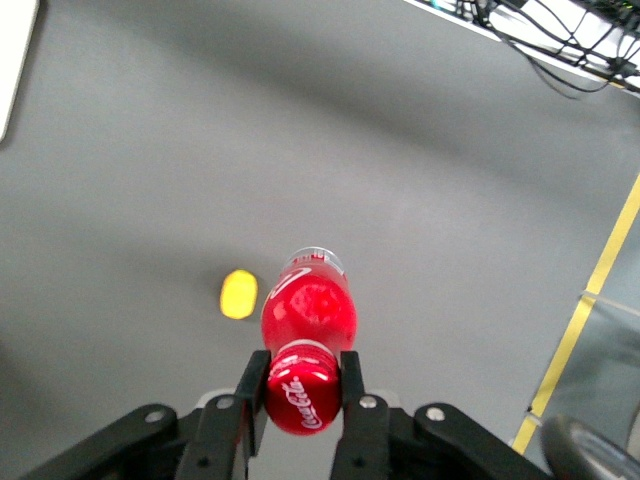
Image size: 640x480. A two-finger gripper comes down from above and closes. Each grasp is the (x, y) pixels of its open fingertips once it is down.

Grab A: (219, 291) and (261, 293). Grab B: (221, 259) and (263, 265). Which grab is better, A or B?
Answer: A

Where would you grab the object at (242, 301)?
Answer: [[218, 288], [263, 295]]

